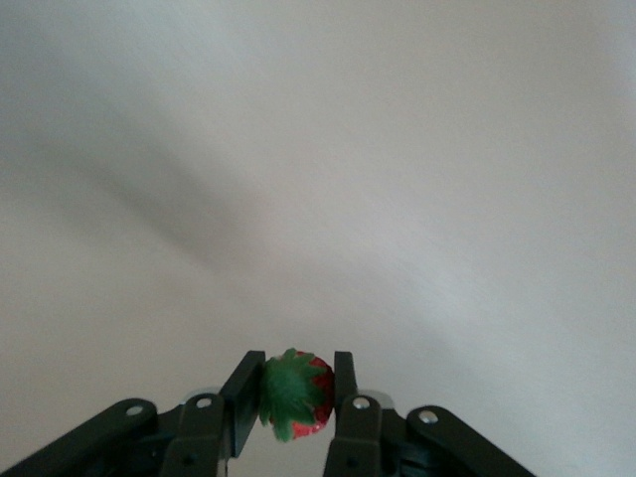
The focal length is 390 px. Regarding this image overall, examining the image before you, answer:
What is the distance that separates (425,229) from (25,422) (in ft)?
1.017

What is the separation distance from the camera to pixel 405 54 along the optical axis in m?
0.247

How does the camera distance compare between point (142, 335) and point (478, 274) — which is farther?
point (478, 274)

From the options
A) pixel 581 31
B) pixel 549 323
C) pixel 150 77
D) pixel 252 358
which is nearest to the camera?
pixel 252 358

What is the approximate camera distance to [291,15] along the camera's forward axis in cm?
23.3

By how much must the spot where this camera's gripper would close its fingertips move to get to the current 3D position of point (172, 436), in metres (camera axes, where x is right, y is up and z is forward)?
(-0.031, 0.008, -0.058)

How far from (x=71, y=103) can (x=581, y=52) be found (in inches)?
13.12

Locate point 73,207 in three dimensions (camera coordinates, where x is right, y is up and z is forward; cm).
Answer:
(-15.5, 2.2, 23.9)

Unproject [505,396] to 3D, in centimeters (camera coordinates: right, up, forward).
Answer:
(15.2, -12.7, 31.6)

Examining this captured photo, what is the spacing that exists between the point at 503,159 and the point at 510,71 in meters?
0.059

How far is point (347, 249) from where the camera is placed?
270mm

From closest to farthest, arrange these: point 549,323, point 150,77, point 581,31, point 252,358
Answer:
point 252,358 → point 150,77 → point 581,31 → point 549,323

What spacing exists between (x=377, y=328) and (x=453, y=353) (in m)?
0.068

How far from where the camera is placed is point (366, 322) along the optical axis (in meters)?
0.284

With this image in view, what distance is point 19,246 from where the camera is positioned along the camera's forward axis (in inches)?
9.45

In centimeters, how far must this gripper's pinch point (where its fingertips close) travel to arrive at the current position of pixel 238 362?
12.5

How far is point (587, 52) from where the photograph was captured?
10.34 inches

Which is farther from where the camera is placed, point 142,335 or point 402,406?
point 402,406

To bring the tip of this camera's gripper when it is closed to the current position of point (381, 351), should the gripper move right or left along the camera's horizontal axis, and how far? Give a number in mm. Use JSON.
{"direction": "right", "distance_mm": 56}

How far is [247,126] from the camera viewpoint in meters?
0.243

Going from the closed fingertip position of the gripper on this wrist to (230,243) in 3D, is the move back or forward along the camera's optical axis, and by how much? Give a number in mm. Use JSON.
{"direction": "forward", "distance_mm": 94}

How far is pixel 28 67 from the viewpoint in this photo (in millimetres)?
220

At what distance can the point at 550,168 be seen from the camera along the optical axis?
0.278m

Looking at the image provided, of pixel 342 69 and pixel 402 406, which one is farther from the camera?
pixel 402 406

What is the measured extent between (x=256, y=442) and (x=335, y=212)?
7.32 inches

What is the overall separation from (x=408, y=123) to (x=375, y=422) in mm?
202

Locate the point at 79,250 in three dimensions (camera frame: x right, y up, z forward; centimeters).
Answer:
(-15.6, -0.5, 24.6)
